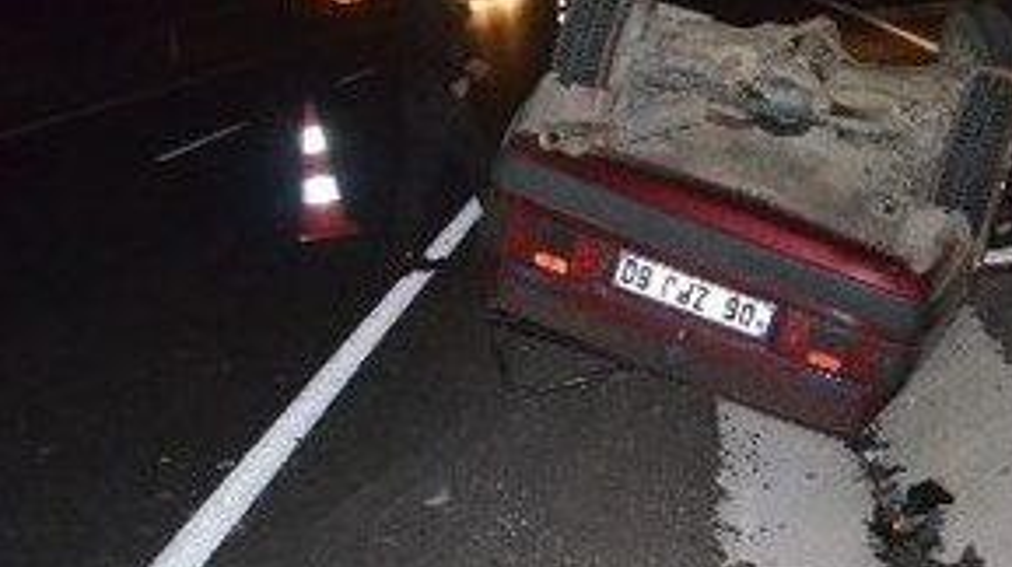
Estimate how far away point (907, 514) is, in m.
5.676
